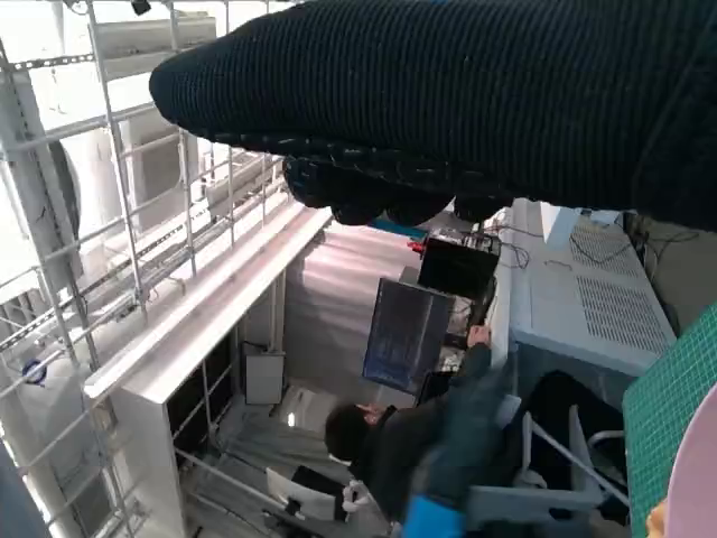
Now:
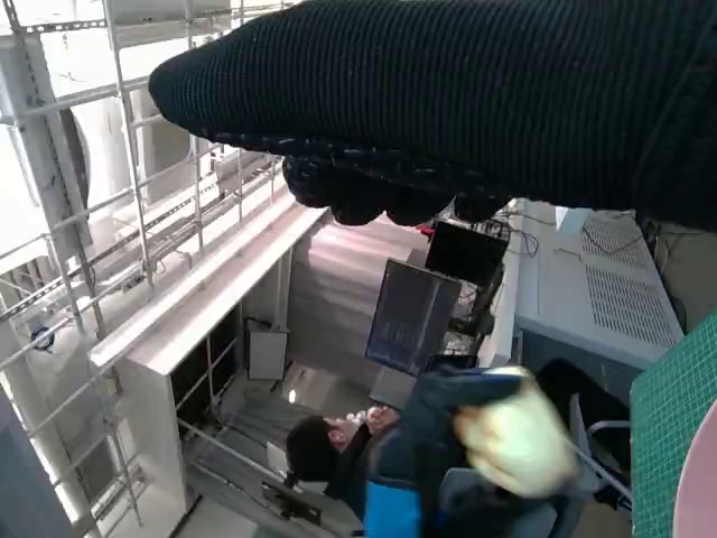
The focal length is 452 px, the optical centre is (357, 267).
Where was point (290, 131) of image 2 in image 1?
on the gripper
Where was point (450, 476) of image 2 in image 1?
moved
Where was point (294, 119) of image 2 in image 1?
on the gripper
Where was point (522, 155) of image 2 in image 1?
on the gripper
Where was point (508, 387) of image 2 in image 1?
moved
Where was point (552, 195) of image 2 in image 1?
on the gripper
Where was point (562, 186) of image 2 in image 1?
on the gripper
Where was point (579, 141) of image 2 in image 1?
on the gripper
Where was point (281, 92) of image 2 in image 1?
on the gripper
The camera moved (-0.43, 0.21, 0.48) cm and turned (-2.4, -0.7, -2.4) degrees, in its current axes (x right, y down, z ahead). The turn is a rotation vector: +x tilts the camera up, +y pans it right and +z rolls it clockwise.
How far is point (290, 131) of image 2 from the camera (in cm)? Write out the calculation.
Same point in image 1: it moves with the camera, so can't triangulate
Depth by eye: about 7.5 cm
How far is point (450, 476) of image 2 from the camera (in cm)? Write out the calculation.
Same point in image 1: it moved, so can't triangulate
Depth by eye: about 20.2 cm
